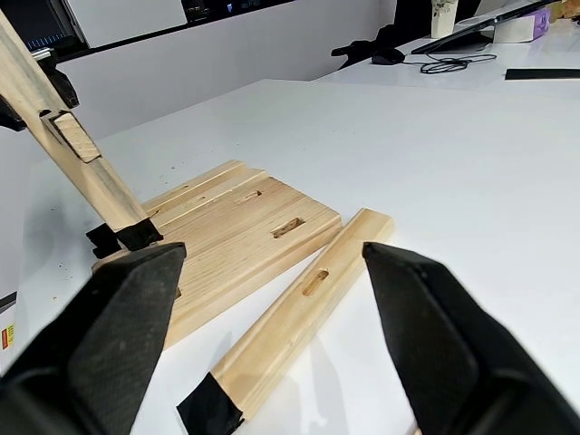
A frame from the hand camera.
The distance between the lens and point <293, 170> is 42 centimetres.
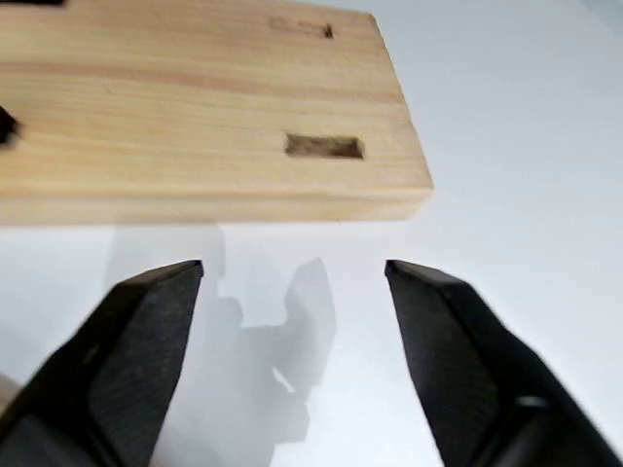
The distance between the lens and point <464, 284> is 7 centimetres.
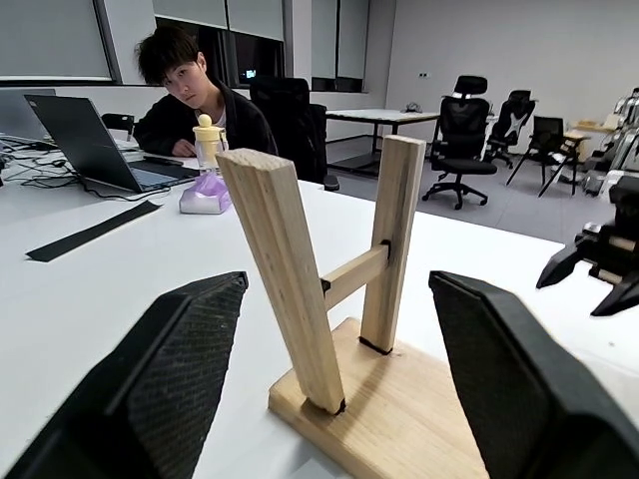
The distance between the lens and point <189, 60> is 102 centimetres.
